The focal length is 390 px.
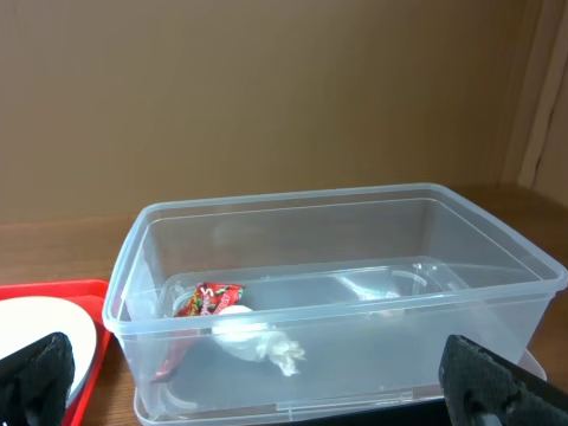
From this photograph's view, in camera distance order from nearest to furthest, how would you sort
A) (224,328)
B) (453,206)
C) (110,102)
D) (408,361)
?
1. (224,328)
2. (408,361)
3. (453,206)
4. (110,102)

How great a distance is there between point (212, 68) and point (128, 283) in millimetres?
362

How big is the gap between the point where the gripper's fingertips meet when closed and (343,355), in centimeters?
18.6

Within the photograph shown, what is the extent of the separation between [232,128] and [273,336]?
1.297 feet

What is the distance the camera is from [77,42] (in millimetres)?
486

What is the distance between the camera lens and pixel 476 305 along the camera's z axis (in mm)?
257

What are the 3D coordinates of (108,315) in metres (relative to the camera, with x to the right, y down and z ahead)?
(-0.109, 0.063, 0.229)

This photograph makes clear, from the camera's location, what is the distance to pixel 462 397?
0.290 ft

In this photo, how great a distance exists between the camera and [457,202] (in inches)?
15.18

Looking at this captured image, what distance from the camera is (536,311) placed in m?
0.277

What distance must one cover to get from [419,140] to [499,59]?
16.3 cm

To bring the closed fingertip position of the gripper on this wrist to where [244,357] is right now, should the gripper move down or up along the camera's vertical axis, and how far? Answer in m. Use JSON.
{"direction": "down", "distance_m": 0.060}

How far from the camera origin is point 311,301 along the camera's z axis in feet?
1.305

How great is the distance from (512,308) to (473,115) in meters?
0.455

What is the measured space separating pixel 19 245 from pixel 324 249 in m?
0.425

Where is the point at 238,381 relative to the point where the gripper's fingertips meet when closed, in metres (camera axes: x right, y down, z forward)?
(-0.025, 0.081, 0.167)

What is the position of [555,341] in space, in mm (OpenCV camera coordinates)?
(242, 115, 360)

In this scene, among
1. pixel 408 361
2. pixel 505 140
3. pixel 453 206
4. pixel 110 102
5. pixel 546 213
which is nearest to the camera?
pixel 408 361

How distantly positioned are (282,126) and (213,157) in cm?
11.6

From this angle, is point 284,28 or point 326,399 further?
point 284,28

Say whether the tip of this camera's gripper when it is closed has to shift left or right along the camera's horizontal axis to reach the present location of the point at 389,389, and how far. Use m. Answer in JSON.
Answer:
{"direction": "right", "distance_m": 0.084}

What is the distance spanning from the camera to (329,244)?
0.423m

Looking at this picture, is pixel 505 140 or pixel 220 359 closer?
pixel 220 359

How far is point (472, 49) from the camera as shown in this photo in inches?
23.23

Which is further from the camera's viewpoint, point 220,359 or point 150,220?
point 150,220

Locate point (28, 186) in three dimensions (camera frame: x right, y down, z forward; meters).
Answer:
(-0.387, -0.040, 0.552)

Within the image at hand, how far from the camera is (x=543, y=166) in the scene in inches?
26.40
